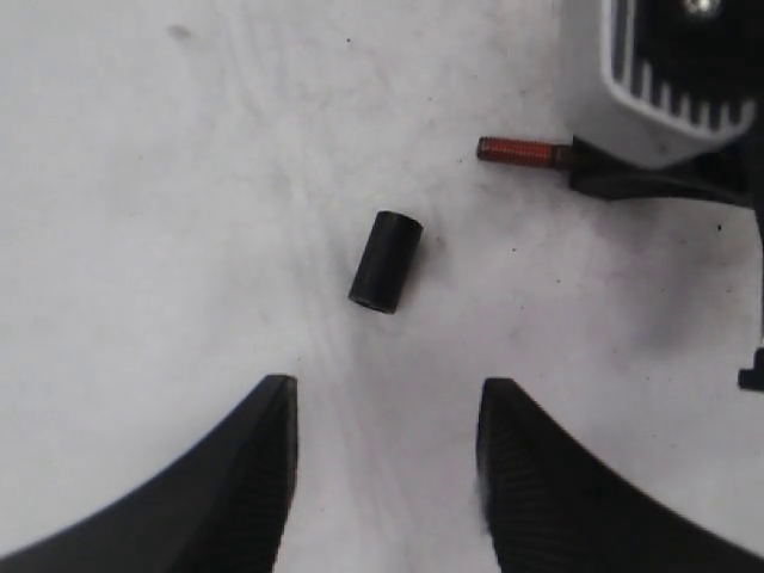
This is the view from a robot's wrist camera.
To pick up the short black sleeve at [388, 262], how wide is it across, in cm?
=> It measures about 1.7 cm.
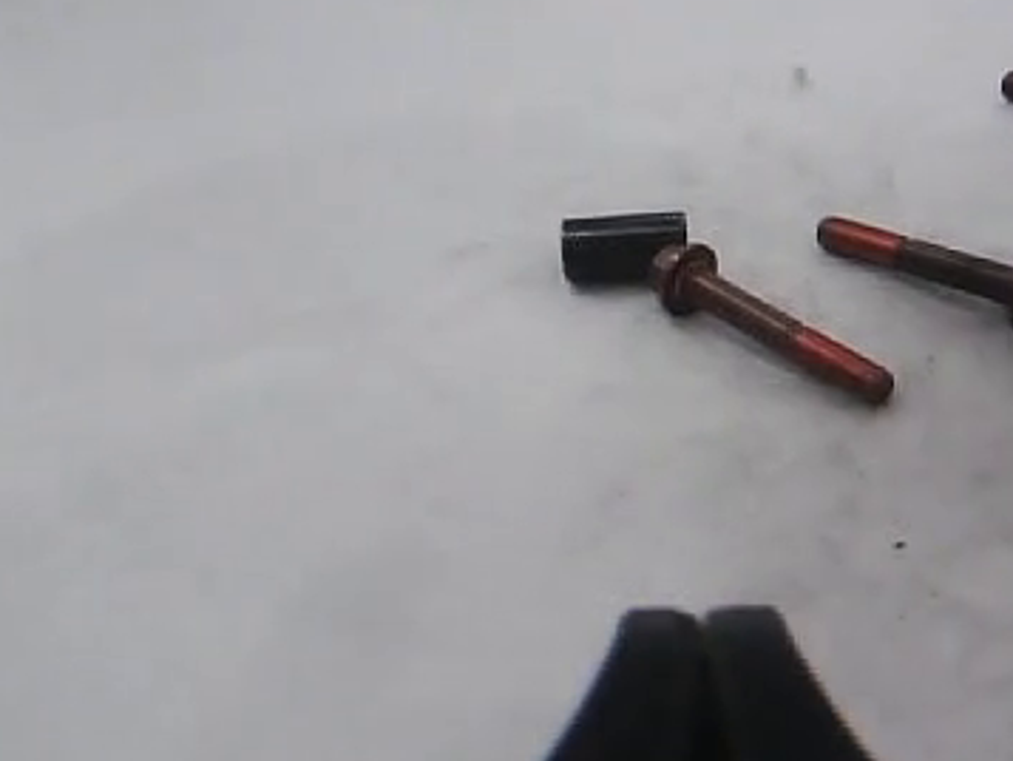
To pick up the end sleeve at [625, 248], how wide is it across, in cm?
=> It measures about 2.0 cm.
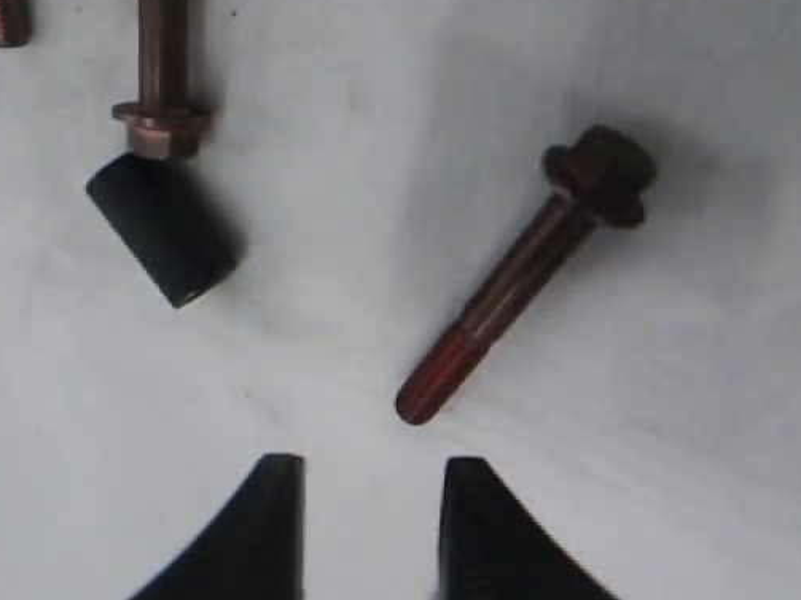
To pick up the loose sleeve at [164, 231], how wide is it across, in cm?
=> It measures about 2.1 cm.
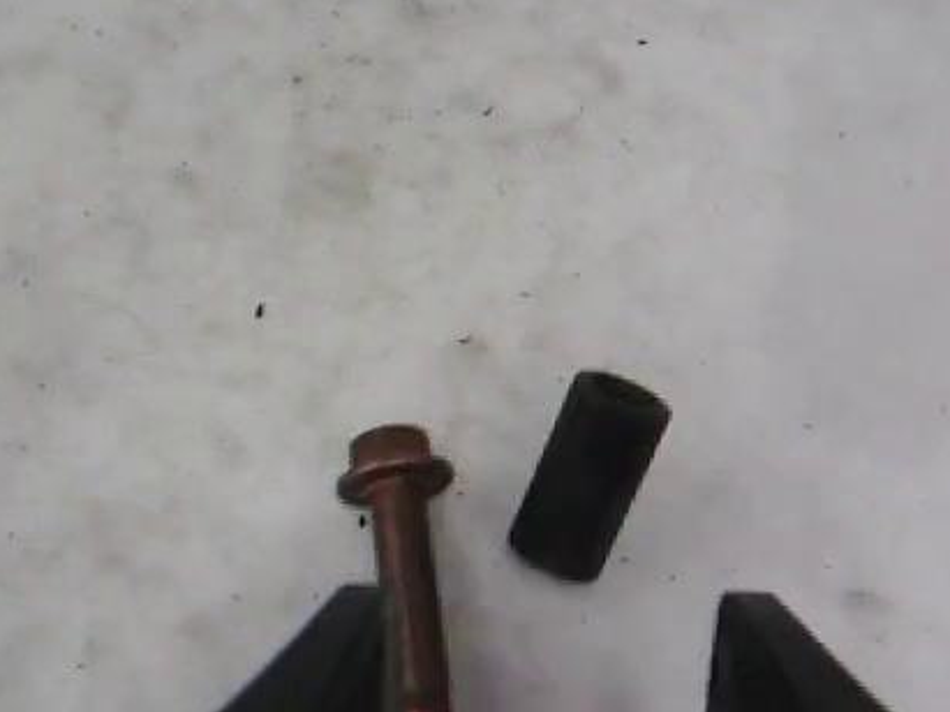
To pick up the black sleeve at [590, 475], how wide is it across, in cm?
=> It measures about 1.8 cm.
